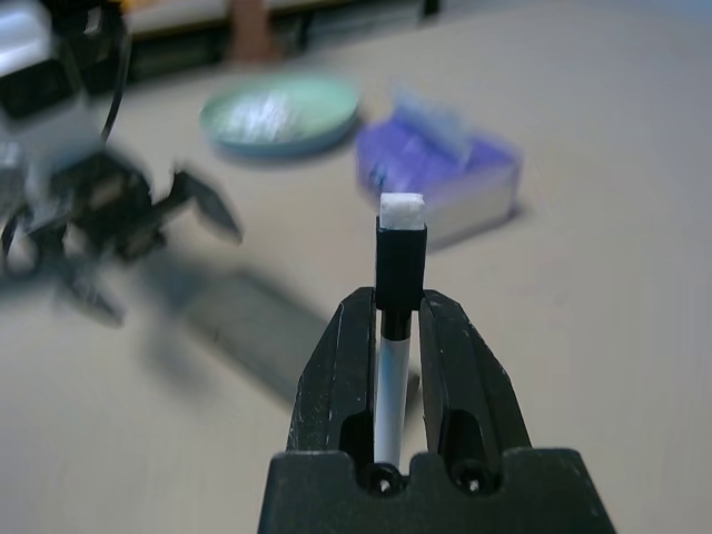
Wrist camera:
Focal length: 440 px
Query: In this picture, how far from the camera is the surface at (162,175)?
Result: 47.2 centimetres.
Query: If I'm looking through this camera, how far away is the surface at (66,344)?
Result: 30.3 centimetres.
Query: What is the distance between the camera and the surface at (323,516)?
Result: 5.8 centimetres.
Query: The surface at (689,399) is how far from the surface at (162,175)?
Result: 49.1 centimetres.
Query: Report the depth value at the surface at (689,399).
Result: 25.5 centimetres.
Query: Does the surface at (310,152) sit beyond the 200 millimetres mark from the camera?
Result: Yep.
